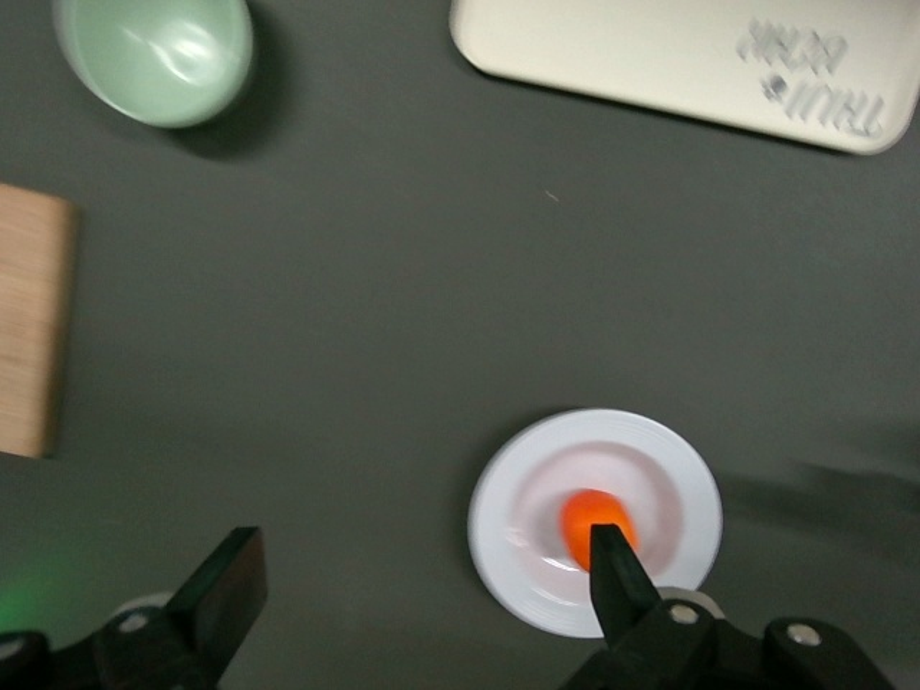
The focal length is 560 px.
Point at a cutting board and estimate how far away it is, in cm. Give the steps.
Position in the image: (36, 222)
Edge pixels: (38, 193), (38, 456)
Apparent span = 456 − 193 = 263 px
Physical span ≈ 23.8 cm
Depth = focal length × physical span / apparent span = 560 × 23.8 / 263 = 50.7 cm
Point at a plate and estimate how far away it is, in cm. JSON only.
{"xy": [621, 453], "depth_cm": 50.0}
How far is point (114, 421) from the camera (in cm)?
51.6
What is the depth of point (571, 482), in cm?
51.1
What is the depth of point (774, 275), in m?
0.485
